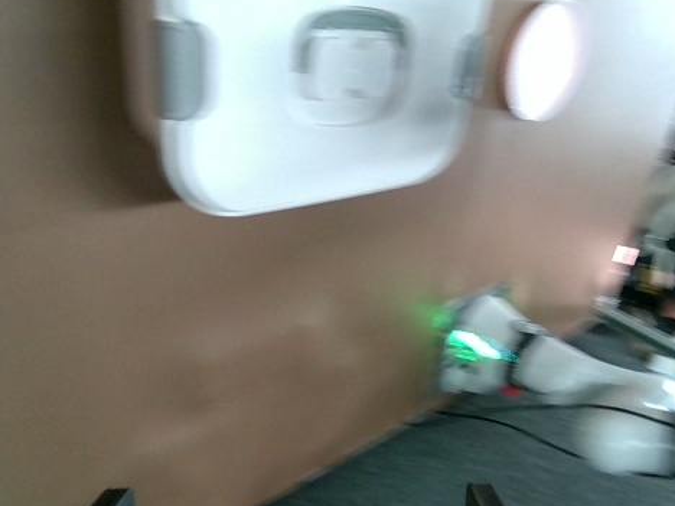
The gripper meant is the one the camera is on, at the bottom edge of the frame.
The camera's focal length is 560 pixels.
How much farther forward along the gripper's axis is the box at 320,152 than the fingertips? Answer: approx. 35.3 centimeters
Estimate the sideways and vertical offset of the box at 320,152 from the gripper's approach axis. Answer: left 0.7 centimeters, up 15.3 centimeters
